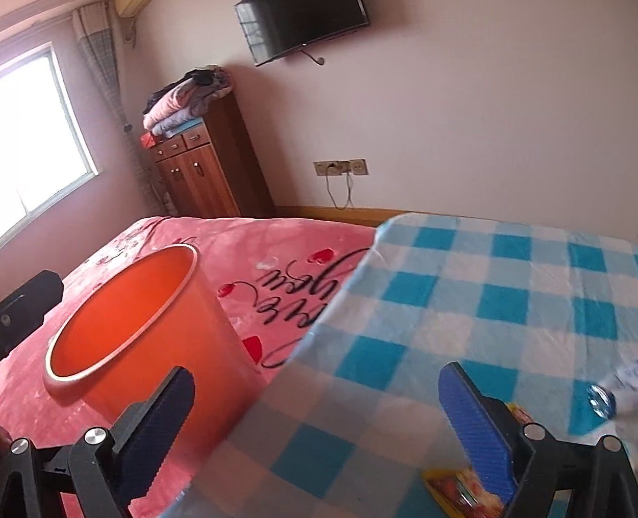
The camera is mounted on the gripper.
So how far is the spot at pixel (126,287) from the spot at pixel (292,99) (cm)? 159.1 cm
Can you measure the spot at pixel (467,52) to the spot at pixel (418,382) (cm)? 131.1 cm
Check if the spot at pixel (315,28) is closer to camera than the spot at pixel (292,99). yes
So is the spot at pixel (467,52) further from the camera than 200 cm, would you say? no
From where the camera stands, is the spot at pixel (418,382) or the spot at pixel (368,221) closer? the spot at pixel (418,382)
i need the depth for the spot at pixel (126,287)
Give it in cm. 35.3 cm
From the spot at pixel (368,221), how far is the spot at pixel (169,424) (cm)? 180.1 cm
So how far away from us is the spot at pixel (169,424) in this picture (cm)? 8.5 cm
